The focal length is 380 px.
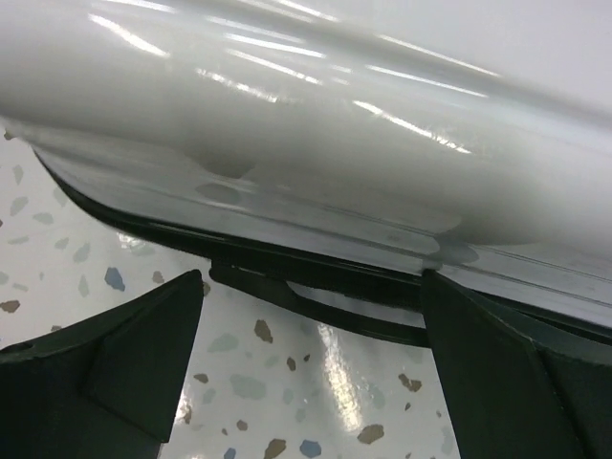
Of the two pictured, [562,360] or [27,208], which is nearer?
[562,360]

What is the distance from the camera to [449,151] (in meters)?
0.084

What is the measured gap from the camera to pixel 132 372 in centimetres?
9.3

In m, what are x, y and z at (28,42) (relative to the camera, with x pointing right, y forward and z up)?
(-0.060, 0.079, 0.041)

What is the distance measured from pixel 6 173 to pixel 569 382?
0.351 meters

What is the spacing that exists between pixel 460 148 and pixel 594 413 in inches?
2.16

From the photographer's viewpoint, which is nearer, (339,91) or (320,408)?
(339,91)

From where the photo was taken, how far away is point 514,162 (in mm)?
85

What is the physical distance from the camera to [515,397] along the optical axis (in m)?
0.080

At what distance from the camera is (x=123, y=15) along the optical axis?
79 mm

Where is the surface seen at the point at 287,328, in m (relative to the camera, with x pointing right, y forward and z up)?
(-0.020, 0.282, -0.070)

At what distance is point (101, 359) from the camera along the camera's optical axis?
80mm

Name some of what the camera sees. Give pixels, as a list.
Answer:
- white shell (316, 124)
- black handle strip (360, 319)

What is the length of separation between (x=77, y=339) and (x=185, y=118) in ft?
0.176

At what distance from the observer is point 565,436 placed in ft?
0.217

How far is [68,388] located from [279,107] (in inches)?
2.71

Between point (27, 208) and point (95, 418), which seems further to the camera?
point (27, 208)

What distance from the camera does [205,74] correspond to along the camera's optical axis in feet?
0.260
